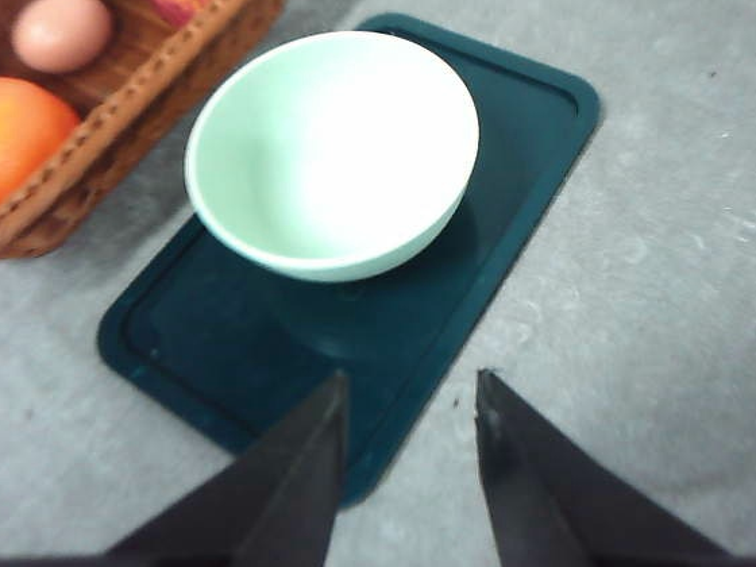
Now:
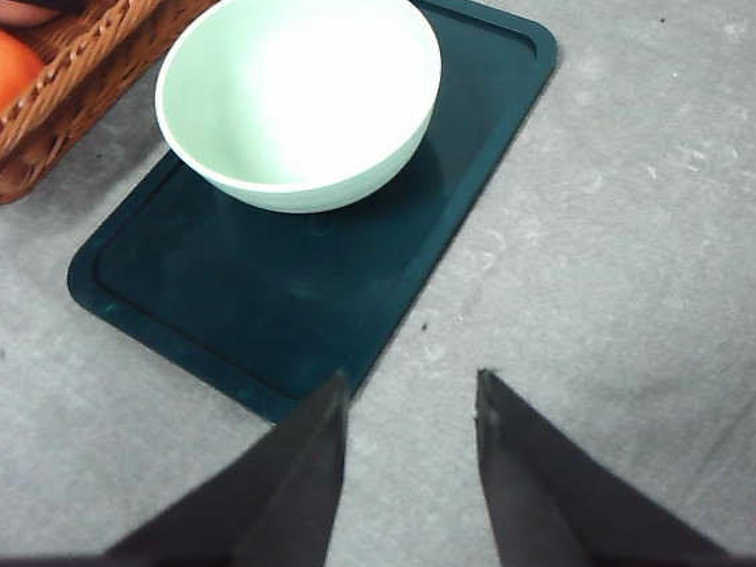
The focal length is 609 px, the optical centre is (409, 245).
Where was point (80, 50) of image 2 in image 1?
[113, 109]
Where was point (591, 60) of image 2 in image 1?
[636, 117]
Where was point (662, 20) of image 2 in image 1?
[712, 75]
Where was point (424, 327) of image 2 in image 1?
[456, 403]
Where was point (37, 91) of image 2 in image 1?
[69, 152]
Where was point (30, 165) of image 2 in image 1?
[62, 219]
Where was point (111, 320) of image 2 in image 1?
[139, 383]
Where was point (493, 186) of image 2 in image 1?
[530, 252]
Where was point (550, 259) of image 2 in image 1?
[589, 335]
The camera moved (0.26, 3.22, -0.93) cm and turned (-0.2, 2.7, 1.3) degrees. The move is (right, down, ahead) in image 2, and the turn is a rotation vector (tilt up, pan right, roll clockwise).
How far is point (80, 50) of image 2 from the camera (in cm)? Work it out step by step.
In image 1: (113, 109)
Lens distortion: small
Without the rotation = (113, 109) rotated by (0.2, -2.7, -1.3) degrees = (73, 111)
Disparity in y = 111 − 50 = 61 px
Pixels from centre = 111 − 245 = -134 px
Depth = (focal length × move down − pixels from centre × move ahead) ÷ disparity = (609 × 3.22 − (-134) × (-0.93)) ÷ 61 = (1960.98 − 124.62) ÷ 61 = 1836.36 ÷ 61 = 30.1 cm
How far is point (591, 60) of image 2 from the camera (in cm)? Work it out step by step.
In image 1: (636, 117)
Lens distortion: small
Without the rotation = (636, 117) rotated by (0.2, -2.7, -1.3) degrees = (601, 112)
Disparity in y = 112 − 60 = 52 px
Pixels from centre = 112 − 245 = -133 px
Depth = (focal length × move down − pixels from centre × move ahead) ÷ disparity = (609 × 3.22 − (-133) × (-0.93)) ÷ 52 = (1960.98 − 123.69) ÷ 52 = 1837.29 ÷ 52 = 35.3 cm
